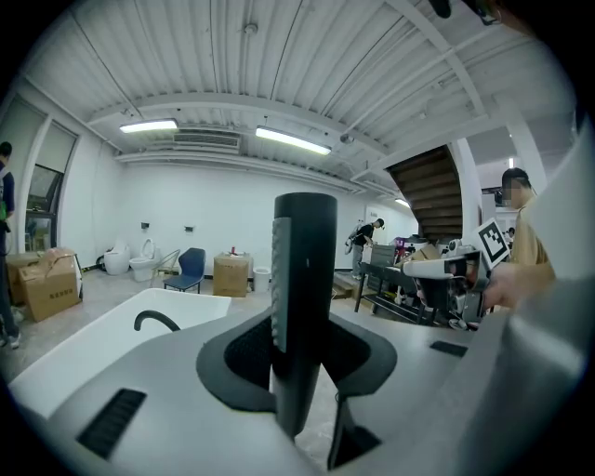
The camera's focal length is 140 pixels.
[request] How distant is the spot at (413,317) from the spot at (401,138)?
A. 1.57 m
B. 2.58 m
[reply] B
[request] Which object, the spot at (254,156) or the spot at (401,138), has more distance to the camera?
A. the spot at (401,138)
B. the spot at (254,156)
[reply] B
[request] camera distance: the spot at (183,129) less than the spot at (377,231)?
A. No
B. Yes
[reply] B
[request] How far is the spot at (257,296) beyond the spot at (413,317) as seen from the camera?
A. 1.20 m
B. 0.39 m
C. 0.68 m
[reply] A
